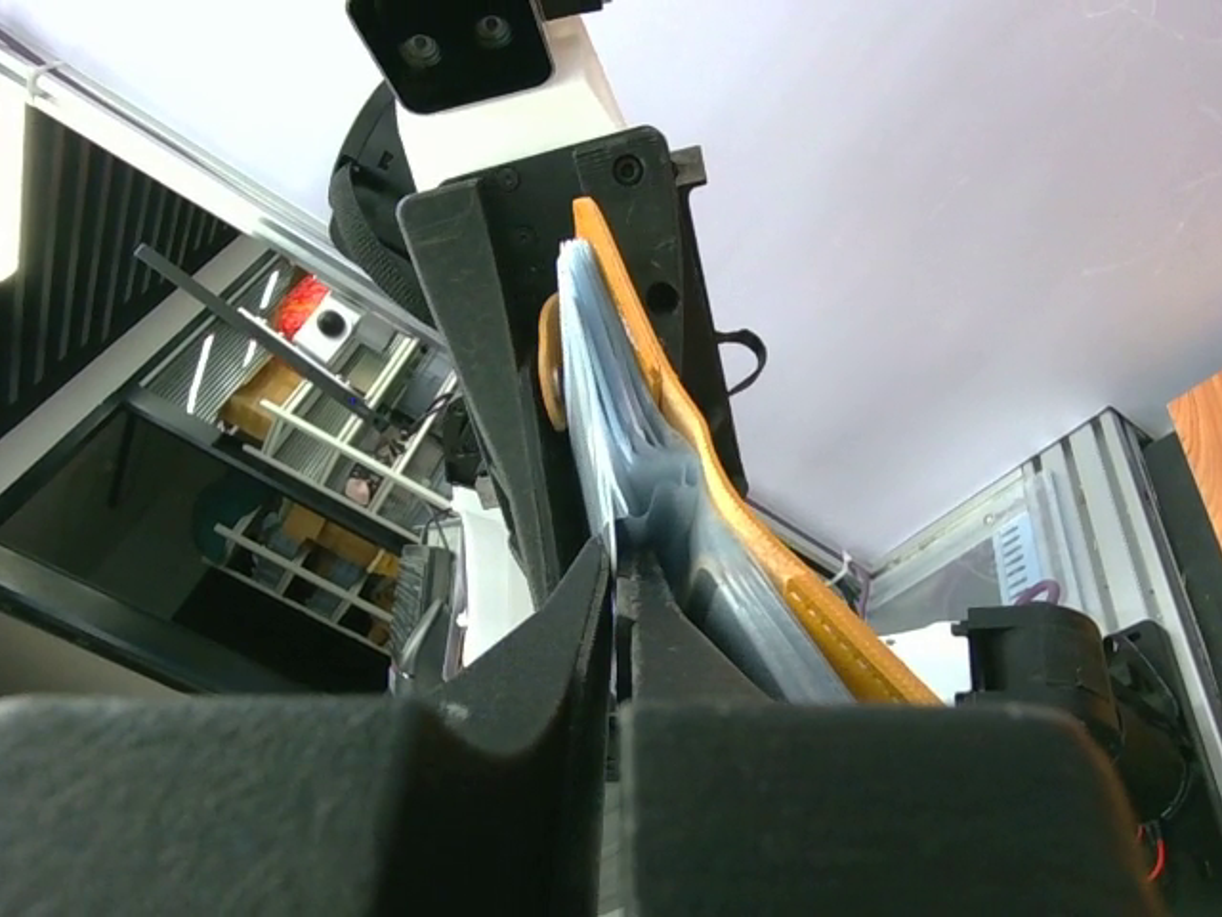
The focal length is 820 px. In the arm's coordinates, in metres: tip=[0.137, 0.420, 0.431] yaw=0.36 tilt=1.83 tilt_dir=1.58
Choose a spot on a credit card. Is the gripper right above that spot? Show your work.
Credit card: pixel (610, 411)
Going straight down, the gripper lands: below the image
Gap right in the image ≈ 0.020 m
Gap up in the image ≈ 0.004 m
Image right, in the arm's axes = (cos(yaw), sin(yaw)) = (cos(0.36), sin(0.36)) = (0.936, 0.352)
Image up, in the arm's axes = (-sin(yaw), cos(yaw)) = (-0.352, 0.936)
Move = gap right * image right + gap up * image up = 0.020 * (0.936, 0.352) + 0.004 * (-0.352, 0.936) = (0.017, 0.011) m
Target = tip + move = (0.137, 0.420) + (0.017, 0.011) = (0.154, 0.431) m
Distance to move = sqrt(0.017^2 + 0.011^2) = 0.02025 m
Lined up (within 0.02 m)? 0.02025 >= 0.02, so no
